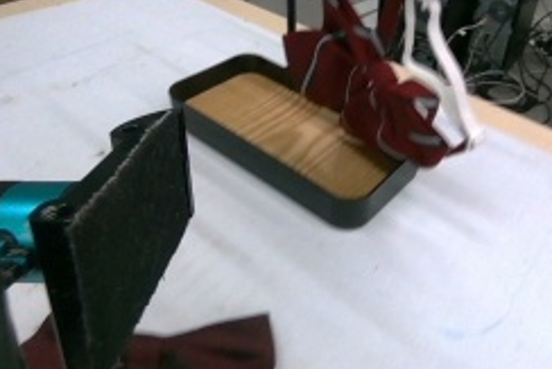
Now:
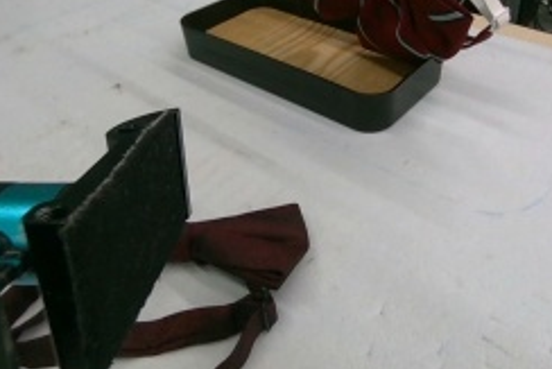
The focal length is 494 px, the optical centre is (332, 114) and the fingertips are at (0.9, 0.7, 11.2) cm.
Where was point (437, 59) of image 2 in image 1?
[414, 164]
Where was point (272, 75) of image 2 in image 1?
[254, 161]
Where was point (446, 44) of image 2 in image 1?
[422, 157]
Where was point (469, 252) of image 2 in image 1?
out of view
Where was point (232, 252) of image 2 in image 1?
out of view
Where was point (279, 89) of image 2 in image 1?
[261, 172]
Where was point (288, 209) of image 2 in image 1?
[258, 320]
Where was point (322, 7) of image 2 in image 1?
[308, 94]
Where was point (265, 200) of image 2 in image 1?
[238, 303]
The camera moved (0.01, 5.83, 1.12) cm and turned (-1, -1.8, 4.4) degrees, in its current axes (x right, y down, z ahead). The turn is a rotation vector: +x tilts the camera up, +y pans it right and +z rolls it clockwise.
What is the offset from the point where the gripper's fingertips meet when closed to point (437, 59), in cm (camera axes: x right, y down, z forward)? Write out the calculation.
Same point in image 1: (414, 164)
Lens distortion: small
Corrected for the turn = (414, 164) rotated by (1, 1.8, -4.4) degrees = (433, 149)
Disparity in y = 149 − 59 = 90 px
Pixels from centre = 149 − 114 = 35 px
Depth = (focal length × move down − pixels from centre × move ahead) ÷ disparity = (494 × 5.83 − 35 × 1.12) ÷ 90 = (2880.02 − 39.2) ÷ 90 = 2840.82 ÷ 90 = 31.6 cm
Right of the camera = (x − centre x) × depth ÷ focal length = (437 − 332) × 31.6 ÷ 494 = 6.7 cm
Down from the camera = (y − centre y) × depth ÷ focal length = (59 − 114) × 31.6 ÷ 494 = -3.5 cm
From the fingertips = (right, down, depth) − fingertips = (6.7, -3.5, 31.6) − (0.9, 0.7, 11.2) = (5.8, -4.2, 20.4) cm
Between the fingers? no
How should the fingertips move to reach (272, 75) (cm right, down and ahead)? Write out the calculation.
Same point in image 1: (254, 161)
Lens distortion: small
Corrected for the turn = (254, 161) rotated by (1, 1.8, -4.4) degrees = (273, 157)
Disparity in y = 157 − 75 = 82 px
Pixels from centre = 157 − 114 = 43 px
Depth = (focal length × move down − pixels from centre × move ahead) ÷ disparity = (494 × 5.83 − 43 × 1.12) ÷ 82 = (2880.02 − 48.16) ÷ 82 = 2831.86 ÷ 82 = 34.5 cm
Right of the camera = (x − centre x) × depth ÷ focal length = (272 − 332) × 34.5 ÷ 494 = -4.2 cm
Down from the camera = (y − centre y) × depth ÷ focal length = (75 − 114) × 34.5 ÷ 494 = -2.7 cm
From the fingertips = (right, down, depth) − fingertips = (-4.2, -2.7, 34.5) − (0.9, 0.7, 11.2) = (-5.1, -3.4, 23.3) cm
Between the fingers? no
